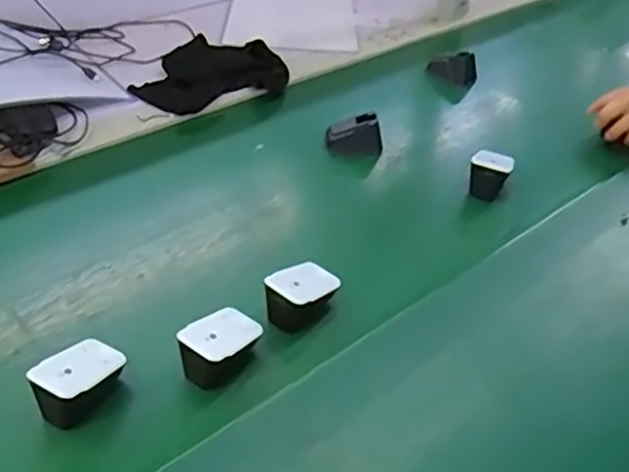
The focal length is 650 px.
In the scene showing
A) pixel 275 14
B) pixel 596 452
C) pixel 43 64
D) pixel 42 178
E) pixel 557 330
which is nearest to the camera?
pixel 596 452

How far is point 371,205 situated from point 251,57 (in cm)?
26.4

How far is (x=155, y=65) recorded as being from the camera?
0.912 meters

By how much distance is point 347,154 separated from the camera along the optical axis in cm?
79.5

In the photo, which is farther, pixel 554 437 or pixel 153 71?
pixel 153 71

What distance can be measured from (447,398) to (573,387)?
0.116 meters

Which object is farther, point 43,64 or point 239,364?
point 43,64

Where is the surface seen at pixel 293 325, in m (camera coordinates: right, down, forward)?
(-0.019, 0.079, 0.576)

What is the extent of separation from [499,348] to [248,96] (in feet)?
1.550

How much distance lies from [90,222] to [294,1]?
623 millimetres

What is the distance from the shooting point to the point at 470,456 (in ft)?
1.726

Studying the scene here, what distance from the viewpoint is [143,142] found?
0.784m

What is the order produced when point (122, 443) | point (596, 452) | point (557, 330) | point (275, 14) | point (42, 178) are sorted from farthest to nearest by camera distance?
point (275, 14) > point (42, 178) > point (557, 330) > point (596, 452) > point (122, 443)

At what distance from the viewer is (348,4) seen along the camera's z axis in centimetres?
112.6

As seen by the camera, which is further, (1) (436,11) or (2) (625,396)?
(1) (436,11)

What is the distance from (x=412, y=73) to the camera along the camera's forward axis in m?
0.972

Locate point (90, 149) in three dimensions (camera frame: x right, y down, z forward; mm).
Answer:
(-262, -101, 754)

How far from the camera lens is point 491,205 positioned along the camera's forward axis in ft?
2.465

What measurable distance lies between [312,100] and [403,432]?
0.514 meters

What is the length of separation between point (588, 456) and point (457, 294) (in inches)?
6.88

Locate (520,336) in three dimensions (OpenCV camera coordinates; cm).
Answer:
(18.9, 9.3, 60.8)

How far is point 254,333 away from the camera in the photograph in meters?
0.538

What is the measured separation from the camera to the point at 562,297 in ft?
2.133
